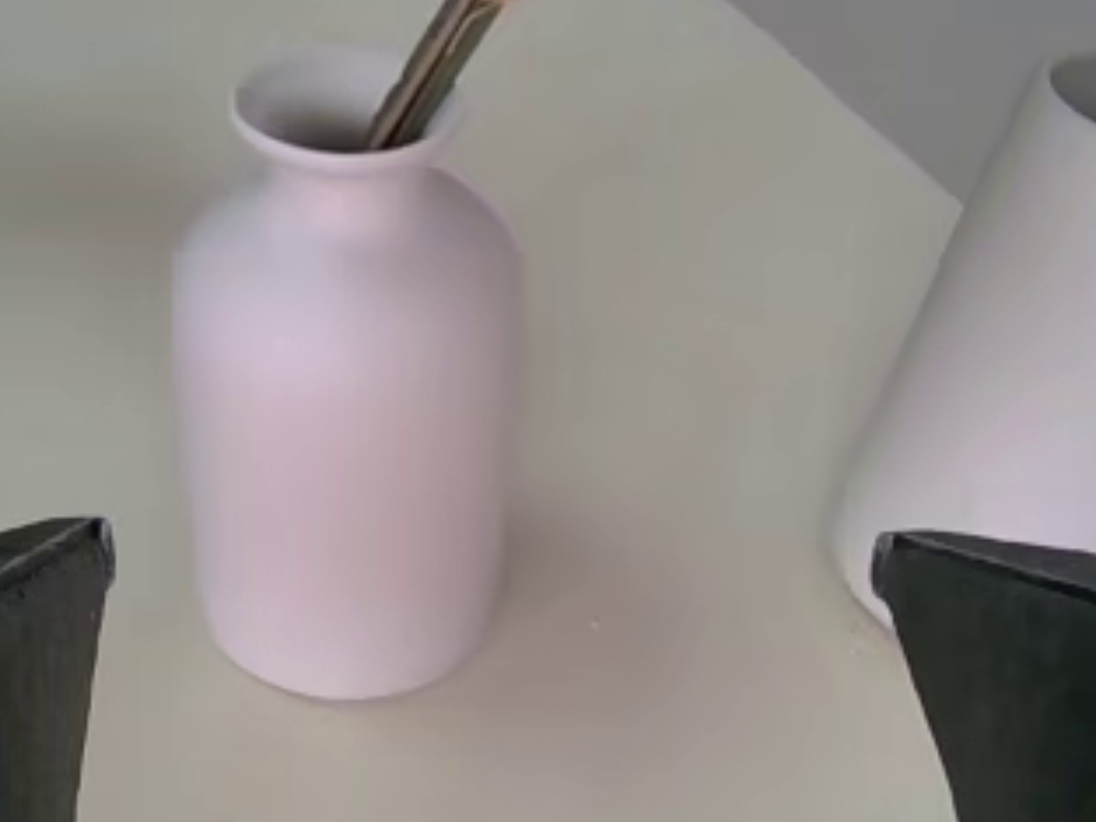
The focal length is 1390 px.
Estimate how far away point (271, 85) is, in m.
0.28
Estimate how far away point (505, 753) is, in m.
0.33
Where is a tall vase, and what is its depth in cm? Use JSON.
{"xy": [1069, 309], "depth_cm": 28.2}
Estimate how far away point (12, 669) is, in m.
0.08
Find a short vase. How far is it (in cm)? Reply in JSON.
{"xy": [341, 379], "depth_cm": 26.9}
